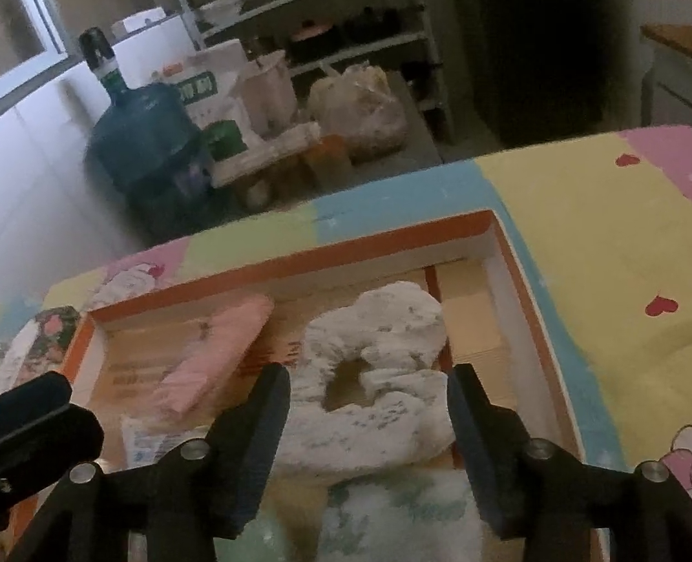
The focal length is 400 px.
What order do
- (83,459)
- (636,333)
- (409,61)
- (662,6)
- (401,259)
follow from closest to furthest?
(83,459) < (636,333) < (401,259) < (662,6) < (409,61)

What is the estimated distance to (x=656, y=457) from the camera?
0.365 feet

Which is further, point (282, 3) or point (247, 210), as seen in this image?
point (282, 3)

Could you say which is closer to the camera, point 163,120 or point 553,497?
point 553,497

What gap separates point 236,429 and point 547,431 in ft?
0.38

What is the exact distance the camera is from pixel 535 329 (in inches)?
5.79

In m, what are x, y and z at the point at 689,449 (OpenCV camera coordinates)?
(0.137, 0.071, 0.106)

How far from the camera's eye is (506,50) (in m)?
1.35

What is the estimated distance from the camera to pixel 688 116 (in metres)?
0.59

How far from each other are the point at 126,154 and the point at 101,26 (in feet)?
2.67

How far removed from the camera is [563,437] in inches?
4.67

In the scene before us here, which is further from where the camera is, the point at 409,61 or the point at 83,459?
the point at 409,61

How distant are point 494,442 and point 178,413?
13.9cm

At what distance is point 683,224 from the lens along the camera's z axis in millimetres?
179

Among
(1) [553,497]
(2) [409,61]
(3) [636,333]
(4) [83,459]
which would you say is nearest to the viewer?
(1) [553,497]

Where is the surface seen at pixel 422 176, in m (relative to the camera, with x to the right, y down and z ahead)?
(0.060, -0.082, 0.301)

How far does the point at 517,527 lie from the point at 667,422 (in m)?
0.12

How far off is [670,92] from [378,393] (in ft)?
3.30

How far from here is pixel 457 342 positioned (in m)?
0.18

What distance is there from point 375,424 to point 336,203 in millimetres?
214

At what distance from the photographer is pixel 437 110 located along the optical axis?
1.80 meters

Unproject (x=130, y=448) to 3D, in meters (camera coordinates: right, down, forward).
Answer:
(-0.105, 0.081, 0.160)

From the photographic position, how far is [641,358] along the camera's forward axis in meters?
0.14
